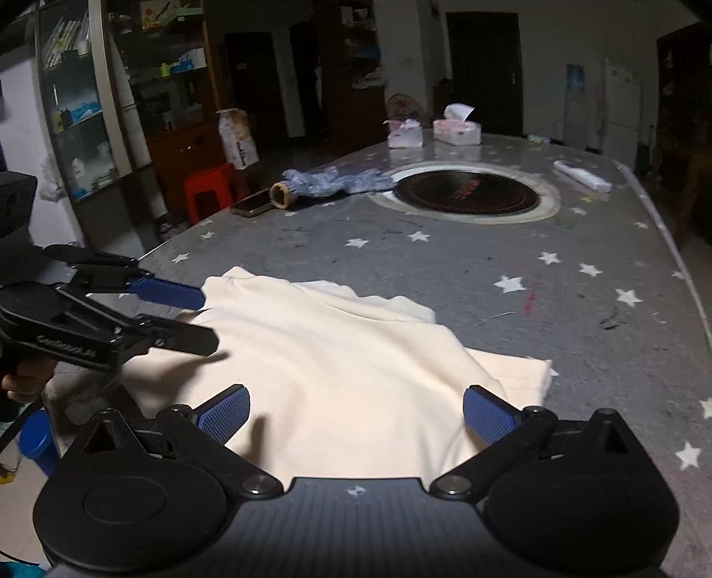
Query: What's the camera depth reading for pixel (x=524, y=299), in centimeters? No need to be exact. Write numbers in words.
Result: twenty-five centimetres
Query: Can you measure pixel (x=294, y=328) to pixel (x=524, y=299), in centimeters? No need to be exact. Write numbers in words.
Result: eighteen centimetres
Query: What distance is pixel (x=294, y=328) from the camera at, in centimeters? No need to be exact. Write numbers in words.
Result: twenty-two centimetres
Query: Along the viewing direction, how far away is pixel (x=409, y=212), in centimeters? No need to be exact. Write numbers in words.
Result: forty-one centimetres
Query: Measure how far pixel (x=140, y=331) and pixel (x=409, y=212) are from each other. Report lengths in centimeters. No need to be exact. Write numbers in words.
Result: thirty-five centimetres
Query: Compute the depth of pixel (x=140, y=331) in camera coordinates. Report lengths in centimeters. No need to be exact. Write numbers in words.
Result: fifteen centimetres
